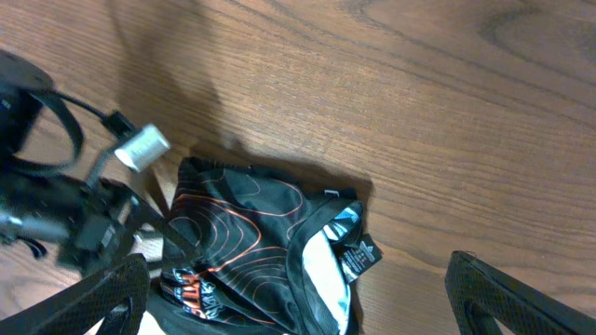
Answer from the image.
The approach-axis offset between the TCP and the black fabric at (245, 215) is 18.5 centimetres.
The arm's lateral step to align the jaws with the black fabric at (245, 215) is 5.1 centimetres left.
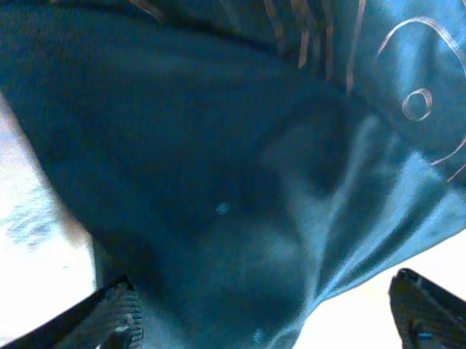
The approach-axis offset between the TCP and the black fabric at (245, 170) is 2.3 centimetres.
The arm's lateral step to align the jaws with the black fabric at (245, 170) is 0.7 centimetres left.
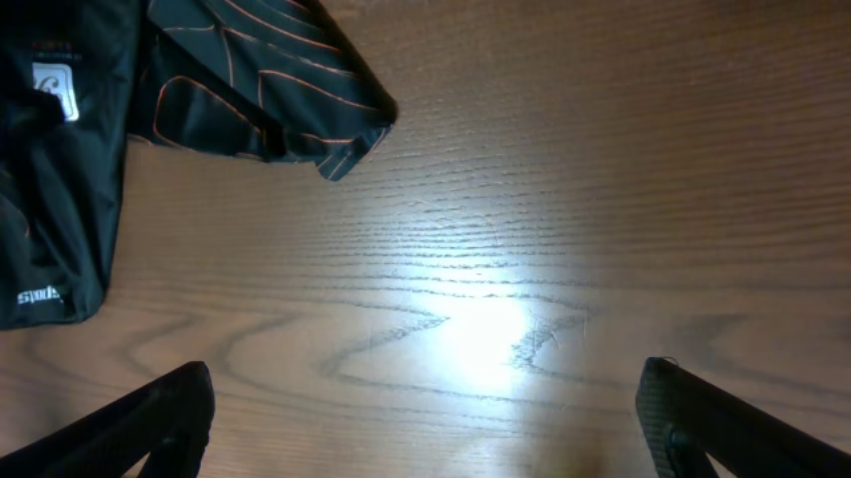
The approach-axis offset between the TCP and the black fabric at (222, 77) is 19.3 centimetres.
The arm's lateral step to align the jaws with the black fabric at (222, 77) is 11.7 centimetres left.
